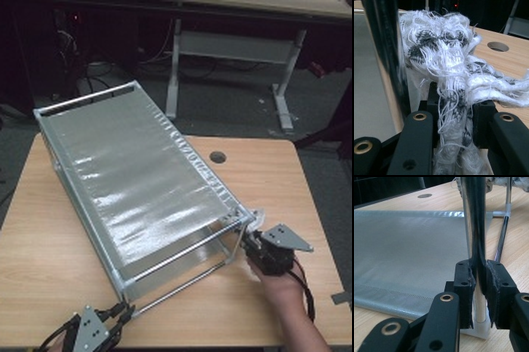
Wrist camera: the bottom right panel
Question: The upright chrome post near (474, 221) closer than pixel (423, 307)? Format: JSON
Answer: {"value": true}

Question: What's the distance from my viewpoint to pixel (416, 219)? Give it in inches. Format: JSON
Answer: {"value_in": 15.3}

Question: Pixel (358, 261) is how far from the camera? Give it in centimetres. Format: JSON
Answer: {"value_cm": 28.0}

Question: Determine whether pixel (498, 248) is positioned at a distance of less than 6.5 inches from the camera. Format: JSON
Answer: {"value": false}

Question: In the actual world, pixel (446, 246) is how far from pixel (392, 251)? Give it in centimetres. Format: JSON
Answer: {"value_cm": 9.4}

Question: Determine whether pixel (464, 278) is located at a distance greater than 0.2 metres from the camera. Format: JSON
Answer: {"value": false}

